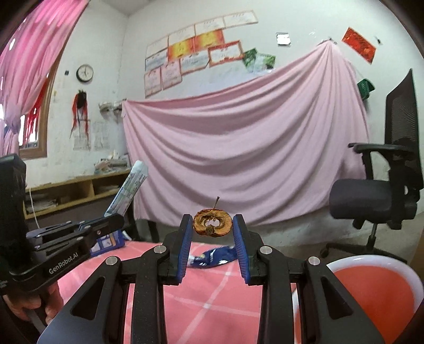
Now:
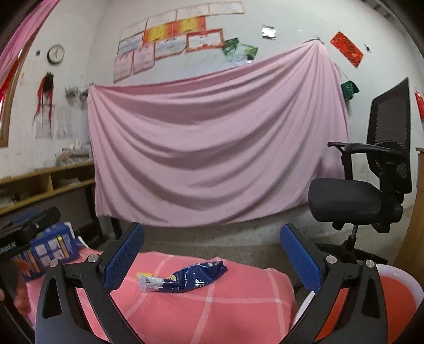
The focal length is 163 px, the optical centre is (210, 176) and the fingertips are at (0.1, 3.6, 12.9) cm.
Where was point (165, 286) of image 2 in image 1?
[195, 262]
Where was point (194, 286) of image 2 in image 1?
[218, 263]
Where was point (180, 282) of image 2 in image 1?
[206, 259]
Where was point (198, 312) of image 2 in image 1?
[218, 282]
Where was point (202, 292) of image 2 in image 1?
[223, 268]
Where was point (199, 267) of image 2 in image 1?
[223, 249]
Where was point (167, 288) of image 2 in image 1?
[196, 263]
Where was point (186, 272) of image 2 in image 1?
[212, 252]
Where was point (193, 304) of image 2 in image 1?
[214, 276]
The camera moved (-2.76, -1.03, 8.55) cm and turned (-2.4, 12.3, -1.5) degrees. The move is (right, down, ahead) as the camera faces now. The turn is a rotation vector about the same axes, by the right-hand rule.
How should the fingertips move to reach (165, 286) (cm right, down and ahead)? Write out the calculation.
Match in image 1: (195, 262)
Lens distortion: too large to triangulate
Estimated depth ≈ 19.8 cm
Right of the camera ≈ -6.9 cm
Down from the camera ≈ 16.6 cm
Offset = (right, down, depth) - fingertips = (-6.9, 16.6, 19.8) - (0.1, 3.6, 12.9) = (-7.0, 13.0, 6.9) cm
Between the fingers? no
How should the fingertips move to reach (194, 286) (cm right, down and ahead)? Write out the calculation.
Match in image 1: (218, 263)
Lens distortion: too large to triangulate
Estimated depth ≈ 21.2 cm
Right of the camera ≈ -2.5 cm
Down from the camera ≈ 17.1 cm
Offset = (right, down, depth) - fingertips = (-2.5, 17.1, 21.2) - (0.1, 3.6, 12.9) = (-2.6, 13.5, 8.3) cm
Between the fingers? no
